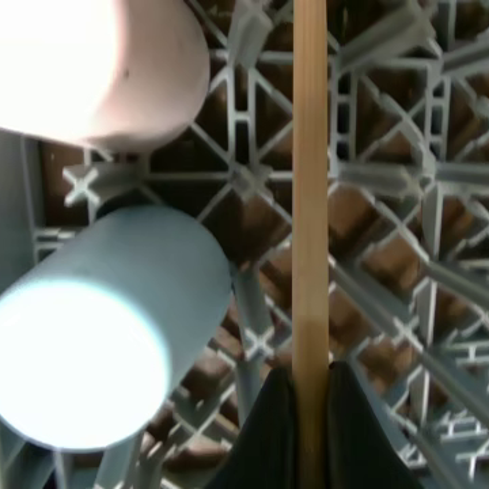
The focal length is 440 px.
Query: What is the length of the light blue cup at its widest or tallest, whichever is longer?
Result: 10.1 cm
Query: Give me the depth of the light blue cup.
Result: 12.4 cm
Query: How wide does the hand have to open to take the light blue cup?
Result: 5.5 cm
